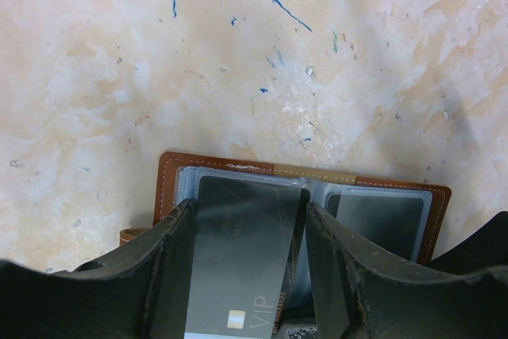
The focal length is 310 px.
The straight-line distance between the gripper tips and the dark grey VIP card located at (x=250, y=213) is 0.4 centimetres.
